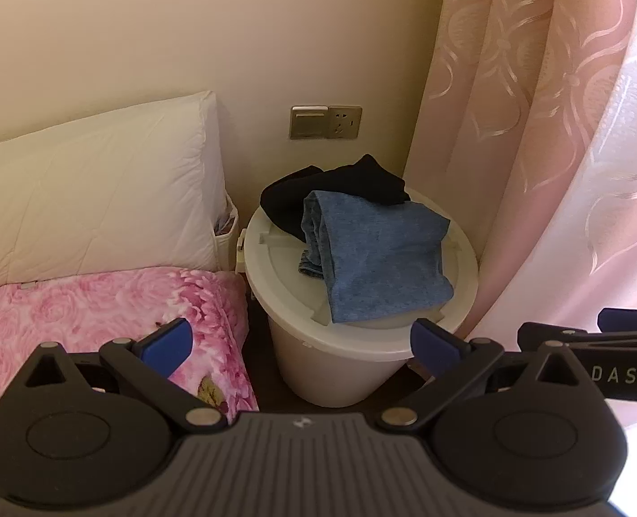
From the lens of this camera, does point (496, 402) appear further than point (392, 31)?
No

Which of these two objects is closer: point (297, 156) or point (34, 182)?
point (34, 182)

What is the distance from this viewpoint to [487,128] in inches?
20.84

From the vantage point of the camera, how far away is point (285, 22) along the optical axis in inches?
20.94

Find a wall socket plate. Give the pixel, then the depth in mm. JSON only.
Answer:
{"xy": [327, 122], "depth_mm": 727}

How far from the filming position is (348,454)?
0.175 ft

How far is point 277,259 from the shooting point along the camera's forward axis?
2.063ft

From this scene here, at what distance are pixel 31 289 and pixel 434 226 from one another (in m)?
0.818

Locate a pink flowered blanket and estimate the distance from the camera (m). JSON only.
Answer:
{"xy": [84, 312], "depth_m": 0.504}

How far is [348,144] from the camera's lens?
78.6 centimetres

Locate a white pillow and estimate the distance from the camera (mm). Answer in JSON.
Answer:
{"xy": [84, 205], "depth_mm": 488}

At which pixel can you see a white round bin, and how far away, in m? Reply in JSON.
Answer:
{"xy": [353, 335], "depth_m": 0.528}

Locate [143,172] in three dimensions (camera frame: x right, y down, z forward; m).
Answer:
(-0.300, -0.146, 0.508)

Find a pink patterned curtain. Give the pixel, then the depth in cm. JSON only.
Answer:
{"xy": [555, 133], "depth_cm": 37.8}

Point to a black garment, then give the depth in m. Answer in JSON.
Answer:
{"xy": [346, 179], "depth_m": 0.568}

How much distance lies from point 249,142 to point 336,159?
0.226 m

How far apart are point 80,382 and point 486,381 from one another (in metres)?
0.106

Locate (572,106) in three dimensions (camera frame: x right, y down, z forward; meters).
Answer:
(0.353, -0.204, 0.328)

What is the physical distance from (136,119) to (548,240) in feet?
2.280

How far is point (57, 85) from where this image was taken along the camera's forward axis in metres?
0.458

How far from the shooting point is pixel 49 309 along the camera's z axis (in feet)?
1.557

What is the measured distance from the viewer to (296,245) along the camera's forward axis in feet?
2.149
